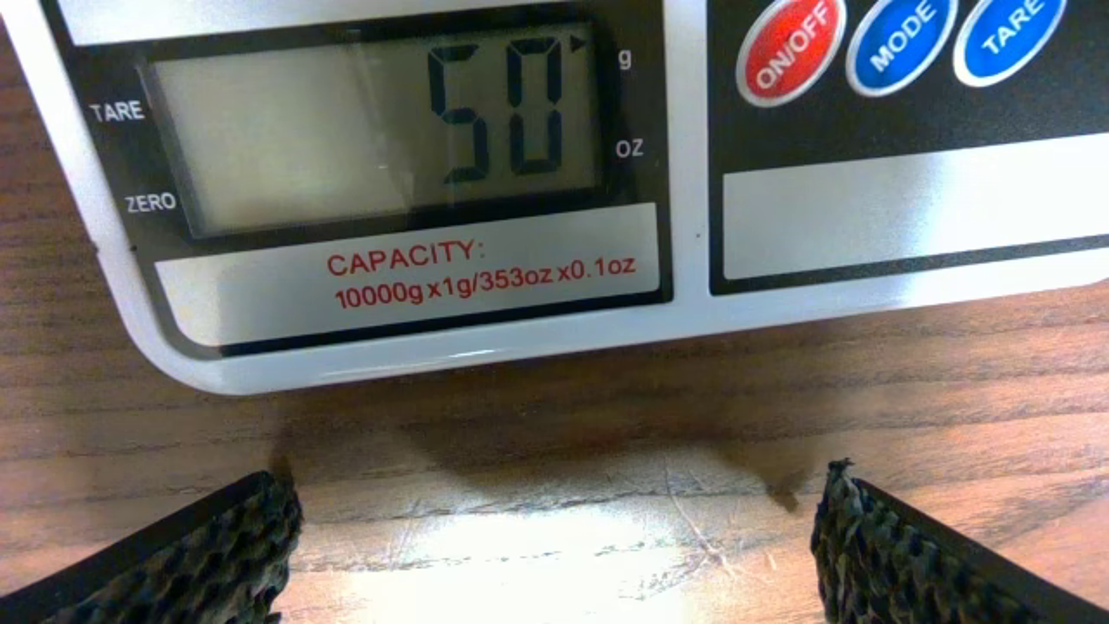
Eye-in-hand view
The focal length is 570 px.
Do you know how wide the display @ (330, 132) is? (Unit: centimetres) About 2.0 centimetres.
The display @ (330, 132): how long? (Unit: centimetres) About 5.1 centimetres.
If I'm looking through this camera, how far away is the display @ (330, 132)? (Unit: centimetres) About 6.8 centimetres.
